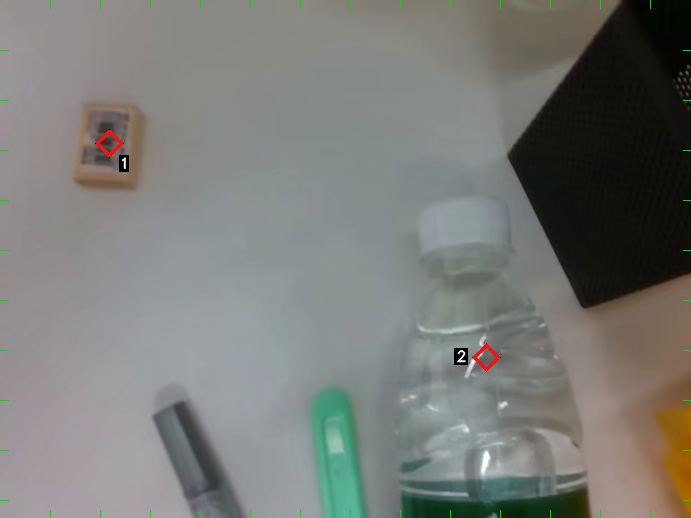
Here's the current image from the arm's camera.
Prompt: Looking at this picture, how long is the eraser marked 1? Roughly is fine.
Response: 3 centimetres.

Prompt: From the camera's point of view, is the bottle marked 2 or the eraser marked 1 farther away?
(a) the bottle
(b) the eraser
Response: (b) the eraser

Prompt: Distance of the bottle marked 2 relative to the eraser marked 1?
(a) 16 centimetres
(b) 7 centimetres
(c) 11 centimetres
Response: (a) 16 centimetres

